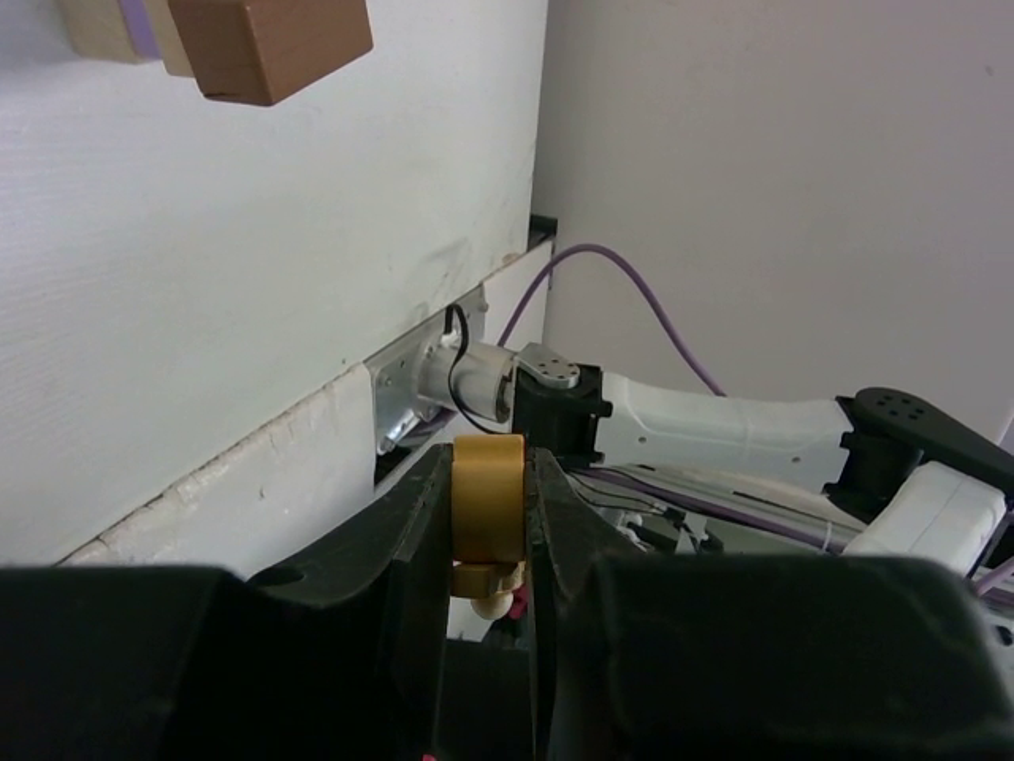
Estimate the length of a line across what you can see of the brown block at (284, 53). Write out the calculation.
Physical span ≈ 5.7 cm
Edges: (187, 53), (365, 53)
Apparent span = 365 - 187 = 178 px
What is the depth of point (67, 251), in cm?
23.2
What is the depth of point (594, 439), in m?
0.474
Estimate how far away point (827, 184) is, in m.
0.605
